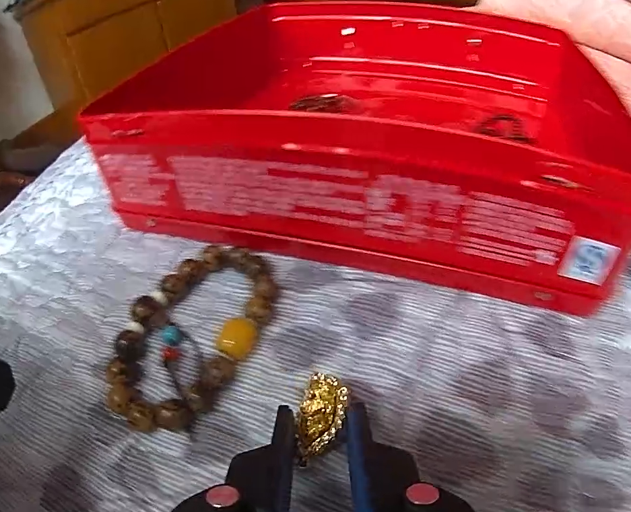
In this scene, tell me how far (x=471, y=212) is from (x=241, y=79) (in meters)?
0.227

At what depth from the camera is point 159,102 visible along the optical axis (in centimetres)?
21.8

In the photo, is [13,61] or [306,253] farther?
[13,61]

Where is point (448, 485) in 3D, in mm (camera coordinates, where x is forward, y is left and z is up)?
(104, -40, -67)

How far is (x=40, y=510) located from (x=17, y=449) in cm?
3.0

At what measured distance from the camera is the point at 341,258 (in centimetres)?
16.8

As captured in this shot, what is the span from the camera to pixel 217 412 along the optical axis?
129 millimetres

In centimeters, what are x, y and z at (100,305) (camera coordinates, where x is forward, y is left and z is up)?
(16.8, 9.7, -2.0)

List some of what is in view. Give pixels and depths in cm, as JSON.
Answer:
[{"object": "small gold charm", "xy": [320, 414], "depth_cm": 12.0}]

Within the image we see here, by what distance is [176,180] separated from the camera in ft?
0.546

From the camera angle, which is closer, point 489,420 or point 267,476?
point 267,476

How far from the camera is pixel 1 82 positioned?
4.089 feet

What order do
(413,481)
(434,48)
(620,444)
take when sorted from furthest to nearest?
(434,48) > (620,444) > (413,481)

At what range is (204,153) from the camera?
15.1 cm

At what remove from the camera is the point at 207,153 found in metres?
0.150

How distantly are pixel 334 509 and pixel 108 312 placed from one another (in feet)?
0.411

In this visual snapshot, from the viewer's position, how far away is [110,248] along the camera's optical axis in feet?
0.647

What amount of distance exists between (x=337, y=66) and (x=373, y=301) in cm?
24.8
